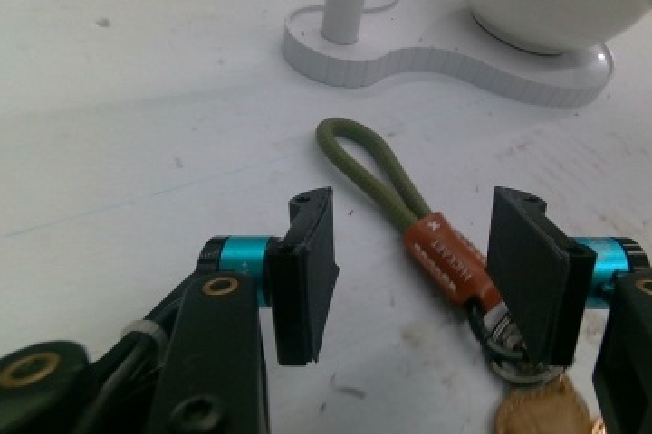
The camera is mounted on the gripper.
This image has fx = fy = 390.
(1) The gripper is over the keychain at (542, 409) and must go to the reddish tag at (441, 248). Which way across the image should it move, right or left?
a: right
b: left
Solution: b
(2) With y measured upward from the image's bottom edge, which of the reddish tag at (441, 248) or the keychain comes first when sorting by y descending?
a: the reddish tag
b: the keychain
Solution: a
(3) After the wrist spins the camera 360 degrees about its viewing axis, where does the keychain appear, right or left?
a: left
b: right
Solution: b
